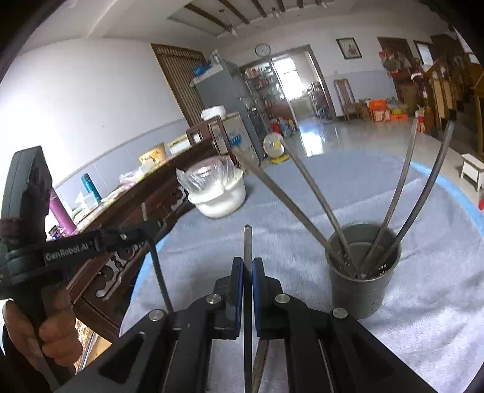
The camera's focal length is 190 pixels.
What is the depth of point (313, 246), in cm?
31.0
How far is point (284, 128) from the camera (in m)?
3.705
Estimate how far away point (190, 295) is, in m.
0.322
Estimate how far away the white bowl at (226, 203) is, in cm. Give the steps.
Actual size ≈ 14.9 cm
Edge pixels: (198, 209), (245, 187)
Size in the image = √((245 − 198)² + (209 − 187)²) = 52 px
Depth = focal length × actual size / size in the image = 190 × 14.9 / 52 = 54.4 cm
